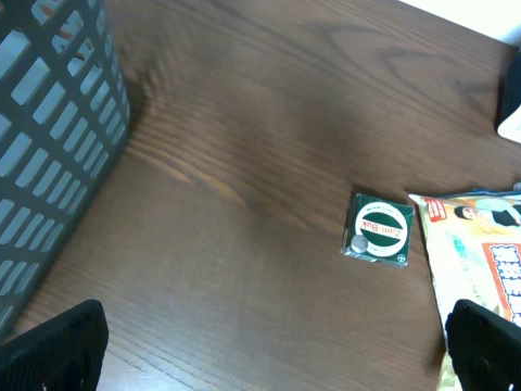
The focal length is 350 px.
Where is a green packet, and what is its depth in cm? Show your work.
Pixel: (378, 218)
Edge pixels: (345, 223), (408, 235)
Size in the image = sqrt((408 - 345)^2 + (235 - 223)^2) = 64 px
Actual size ≈ 6.4 cm
Distance from the camera = focal length * actual size / size in the image = 350 * 6.4 / 64 = 35.0 cm
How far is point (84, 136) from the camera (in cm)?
26.4
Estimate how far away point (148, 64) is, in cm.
41.3
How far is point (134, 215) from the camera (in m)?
0.360
